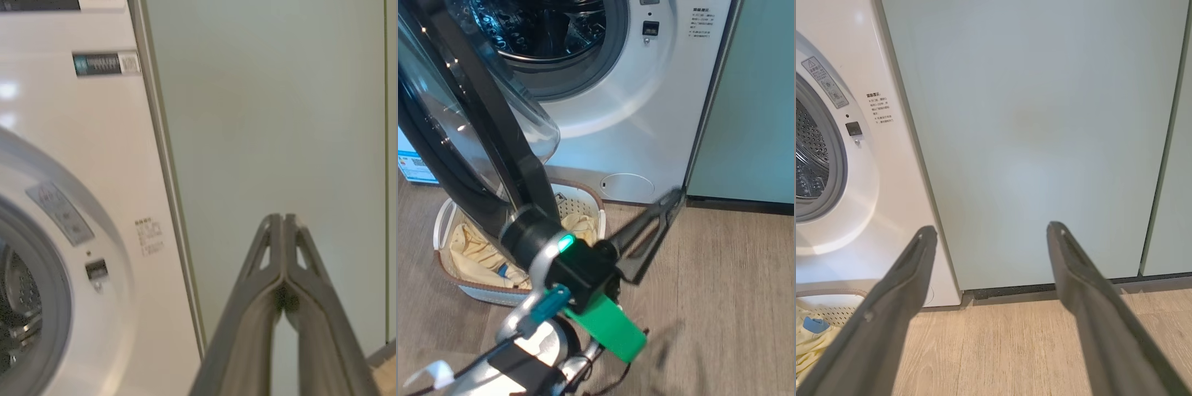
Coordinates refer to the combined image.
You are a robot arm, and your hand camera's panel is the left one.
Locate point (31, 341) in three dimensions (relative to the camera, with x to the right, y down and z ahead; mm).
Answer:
(-181, 159, 453)

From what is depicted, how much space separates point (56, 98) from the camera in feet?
1.229

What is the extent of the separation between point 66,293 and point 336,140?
42.1cm

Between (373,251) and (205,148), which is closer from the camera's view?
(205,148)

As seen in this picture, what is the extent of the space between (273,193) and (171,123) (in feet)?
0.590

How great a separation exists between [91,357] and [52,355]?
1.71 inches

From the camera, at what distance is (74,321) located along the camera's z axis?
464mm

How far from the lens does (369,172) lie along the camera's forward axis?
587 mm

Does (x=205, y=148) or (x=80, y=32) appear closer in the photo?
(x=80, y=32)

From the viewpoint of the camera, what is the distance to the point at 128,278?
1.516ft

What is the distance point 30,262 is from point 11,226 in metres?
0.045

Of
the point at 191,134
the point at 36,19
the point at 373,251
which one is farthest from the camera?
the point at 373,251

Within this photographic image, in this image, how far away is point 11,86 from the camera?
360 millimetres

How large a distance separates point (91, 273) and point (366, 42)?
20.06 inches

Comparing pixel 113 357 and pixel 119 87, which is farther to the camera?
pixel 113 357

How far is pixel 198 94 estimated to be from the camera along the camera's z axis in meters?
0.429

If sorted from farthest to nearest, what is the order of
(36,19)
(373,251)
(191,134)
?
1. (373,251)
2. (191,134)
3. (36,19)

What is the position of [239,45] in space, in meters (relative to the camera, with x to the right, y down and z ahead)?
(0.050, -0.189, 0.433)

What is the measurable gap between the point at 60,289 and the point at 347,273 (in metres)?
0.460

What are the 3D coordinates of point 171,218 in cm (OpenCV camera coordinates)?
(-3.0, 2.4, 45.5)

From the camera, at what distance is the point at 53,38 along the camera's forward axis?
0.360 m

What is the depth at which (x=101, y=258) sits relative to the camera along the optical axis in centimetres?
45.4

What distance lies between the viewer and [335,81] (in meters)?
0.505
